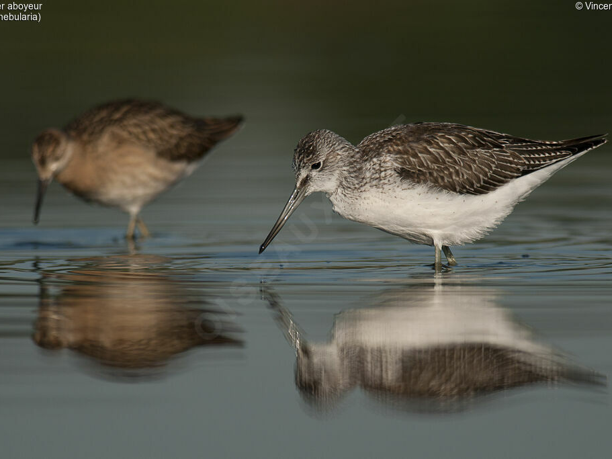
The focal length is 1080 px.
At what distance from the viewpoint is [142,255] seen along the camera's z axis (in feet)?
39.7

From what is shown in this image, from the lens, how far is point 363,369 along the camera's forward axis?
709cm

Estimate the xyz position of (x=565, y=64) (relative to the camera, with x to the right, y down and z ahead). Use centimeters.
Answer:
(690, -440, 2887)

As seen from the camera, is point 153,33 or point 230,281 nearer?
point 230,281

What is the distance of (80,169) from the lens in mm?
14466

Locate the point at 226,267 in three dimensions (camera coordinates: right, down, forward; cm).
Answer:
(-80, 39, 1094)

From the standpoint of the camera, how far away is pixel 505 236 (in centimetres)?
1285

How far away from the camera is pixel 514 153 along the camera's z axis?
1151 centimetres

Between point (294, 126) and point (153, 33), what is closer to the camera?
point (294, 126)

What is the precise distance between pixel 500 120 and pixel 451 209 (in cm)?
1076

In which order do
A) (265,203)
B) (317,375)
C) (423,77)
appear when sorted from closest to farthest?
(317,375)
(265,203)
(423,77)

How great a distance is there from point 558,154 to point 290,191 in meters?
5.21

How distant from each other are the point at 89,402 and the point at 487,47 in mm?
26047

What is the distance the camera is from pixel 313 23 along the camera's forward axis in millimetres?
34500

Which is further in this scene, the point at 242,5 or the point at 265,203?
the point at 242,5

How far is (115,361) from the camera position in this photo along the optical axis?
7479mm

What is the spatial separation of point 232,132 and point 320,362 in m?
9.19

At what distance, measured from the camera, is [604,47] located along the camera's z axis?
30508 millimetres

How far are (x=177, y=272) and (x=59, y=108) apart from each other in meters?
13.5

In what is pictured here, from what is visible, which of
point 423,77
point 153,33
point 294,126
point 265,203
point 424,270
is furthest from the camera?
point 153,33

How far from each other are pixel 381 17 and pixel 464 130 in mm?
24153

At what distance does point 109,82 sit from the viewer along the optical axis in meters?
26.4

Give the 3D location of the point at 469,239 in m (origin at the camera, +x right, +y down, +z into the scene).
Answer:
(1.70, 0.10, 11.27)
